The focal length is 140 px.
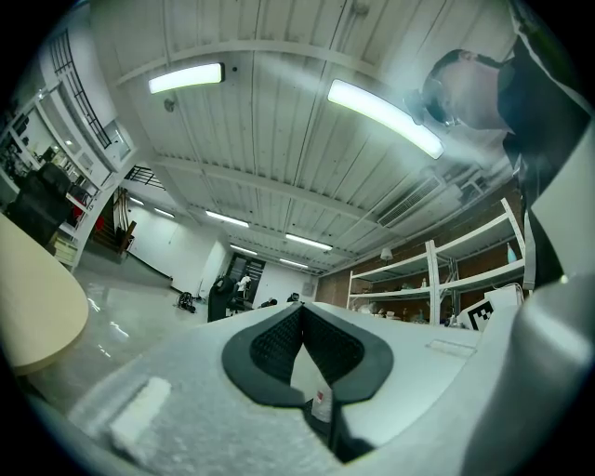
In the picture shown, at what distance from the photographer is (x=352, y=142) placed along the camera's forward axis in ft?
4.808

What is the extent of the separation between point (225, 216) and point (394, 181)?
3.432 m

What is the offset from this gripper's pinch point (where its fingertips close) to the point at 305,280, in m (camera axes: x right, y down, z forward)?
(0.207, 1.696, 5.145)

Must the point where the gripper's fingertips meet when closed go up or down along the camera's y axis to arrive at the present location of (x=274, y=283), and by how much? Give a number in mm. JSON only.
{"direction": "down", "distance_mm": 1724}

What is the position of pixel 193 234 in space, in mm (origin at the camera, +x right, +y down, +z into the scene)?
(-3721, -6, 4265)

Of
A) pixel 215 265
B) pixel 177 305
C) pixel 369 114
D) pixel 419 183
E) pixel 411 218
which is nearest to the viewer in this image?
pixel 369 114

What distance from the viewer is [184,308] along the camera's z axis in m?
2.662

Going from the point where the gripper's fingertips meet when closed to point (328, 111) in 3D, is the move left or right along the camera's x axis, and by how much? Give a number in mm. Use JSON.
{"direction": "right", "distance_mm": 302}

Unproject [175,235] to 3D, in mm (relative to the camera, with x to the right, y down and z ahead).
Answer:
(-4470, 28, 4085)

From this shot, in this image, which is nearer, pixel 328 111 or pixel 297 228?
pixel 328 111

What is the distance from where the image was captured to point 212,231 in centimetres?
444.6

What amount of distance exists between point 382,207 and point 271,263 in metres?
4.196

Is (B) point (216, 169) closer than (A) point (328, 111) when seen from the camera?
No

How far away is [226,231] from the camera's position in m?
5.034

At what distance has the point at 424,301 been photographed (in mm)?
1634

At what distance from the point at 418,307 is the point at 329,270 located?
373.3 centimetres

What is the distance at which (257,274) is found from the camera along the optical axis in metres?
5.004

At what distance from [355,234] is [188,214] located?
17.581 feet

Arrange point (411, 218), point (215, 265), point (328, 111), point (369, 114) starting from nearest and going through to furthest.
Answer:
point (369, 114)
point (328, 111)
point (411, 218)
point (215, 265)

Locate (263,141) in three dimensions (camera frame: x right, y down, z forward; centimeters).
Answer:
(-50.7, -130.6, 172.8)

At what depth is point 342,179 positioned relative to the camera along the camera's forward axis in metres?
2.031

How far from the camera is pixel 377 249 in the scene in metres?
3.356

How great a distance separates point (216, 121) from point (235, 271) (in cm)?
461.5

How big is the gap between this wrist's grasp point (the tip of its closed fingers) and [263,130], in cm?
209.9

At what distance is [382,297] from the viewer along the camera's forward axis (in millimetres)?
2284

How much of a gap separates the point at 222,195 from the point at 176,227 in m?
2.931

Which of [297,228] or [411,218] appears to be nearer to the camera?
[411,218]
